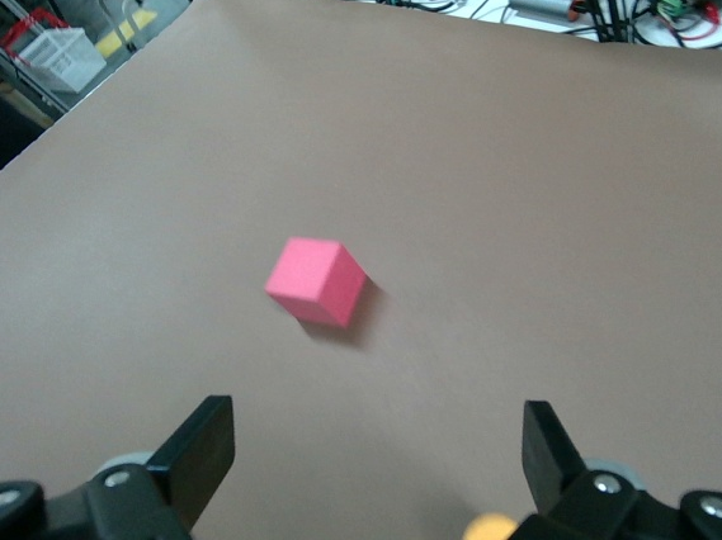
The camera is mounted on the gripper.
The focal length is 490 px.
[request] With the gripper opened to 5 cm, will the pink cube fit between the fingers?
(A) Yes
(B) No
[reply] (B) No
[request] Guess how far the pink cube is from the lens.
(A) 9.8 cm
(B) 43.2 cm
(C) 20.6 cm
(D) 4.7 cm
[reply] (B) 43.2 cm
